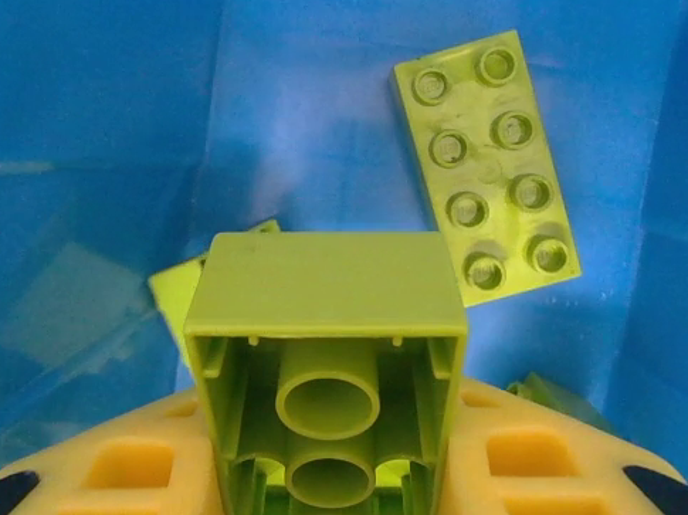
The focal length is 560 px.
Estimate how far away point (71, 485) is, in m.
0.06
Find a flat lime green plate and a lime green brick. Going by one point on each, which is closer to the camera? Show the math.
Flat lime green plate: pixel (485, 170), depth ≈ 13.6 cm
Lime green brick: pixel (322, 284), depth ≈ 6.8 cm
Depths: 6.8 < 13.6
Closer to the camera: lime green brick
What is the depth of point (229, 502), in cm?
7.6
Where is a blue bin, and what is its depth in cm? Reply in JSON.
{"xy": [37, 27], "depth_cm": 7.8}
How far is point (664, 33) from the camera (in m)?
0.15
